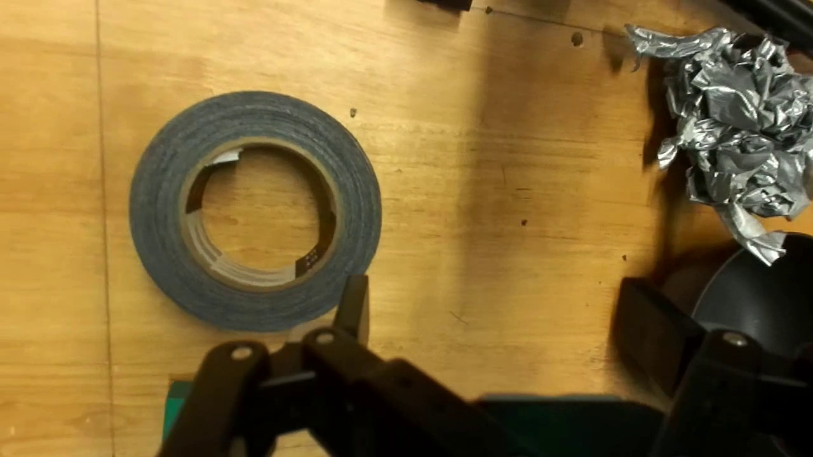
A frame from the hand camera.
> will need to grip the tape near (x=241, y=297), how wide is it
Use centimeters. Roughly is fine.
around 13 centimeters
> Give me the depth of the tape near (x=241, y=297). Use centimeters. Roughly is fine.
around 25 centimeters
